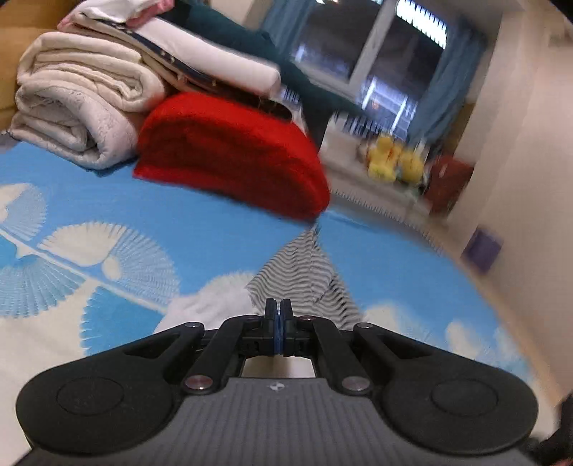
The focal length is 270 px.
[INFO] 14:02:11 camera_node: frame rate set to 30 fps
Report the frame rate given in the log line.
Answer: 30 fps
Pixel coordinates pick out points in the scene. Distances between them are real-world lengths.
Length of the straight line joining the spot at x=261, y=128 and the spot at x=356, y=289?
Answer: 47.4 cm
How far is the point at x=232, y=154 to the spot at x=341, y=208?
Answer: ~56.4 cm
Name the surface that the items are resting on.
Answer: They are on a bed or similar flat surface covered with a blue and white patterned cloth.
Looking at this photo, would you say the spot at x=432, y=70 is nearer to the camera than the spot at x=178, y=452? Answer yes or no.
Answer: no
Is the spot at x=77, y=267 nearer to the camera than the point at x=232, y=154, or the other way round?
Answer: The spot at x=77, y=267, by the look of it.
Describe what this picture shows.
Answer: A dark gripper reaches over crumpled fabric on a blue and white patterned cloth, with folded textiles, a red rounded item and a window behind.
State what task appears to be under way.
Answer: The gripper seems to be handling or picking up a piece of clothing, perhaps to fold or tidy it.
